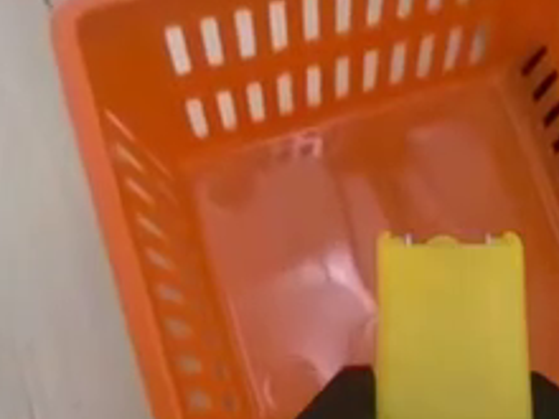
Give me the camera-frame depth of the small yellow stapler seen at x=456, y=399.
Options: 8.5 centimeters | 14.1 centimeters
8.5 centimeters
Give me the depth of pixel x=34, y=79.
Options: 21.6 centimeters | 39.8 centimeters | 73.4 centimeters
21.6 centimeters
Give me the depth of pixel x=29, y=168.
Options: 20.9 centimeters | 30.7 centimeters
20.9 centimeters
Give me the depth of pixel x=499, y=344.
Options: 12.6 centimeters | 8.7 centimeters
8.7 centimeters
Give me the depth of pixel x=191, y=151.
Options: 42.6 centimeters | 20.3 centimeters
20.3 centimeters
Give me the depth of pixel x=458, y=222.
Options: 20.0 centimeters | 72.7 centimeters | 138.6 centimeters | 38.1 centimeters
20.0 centimeters
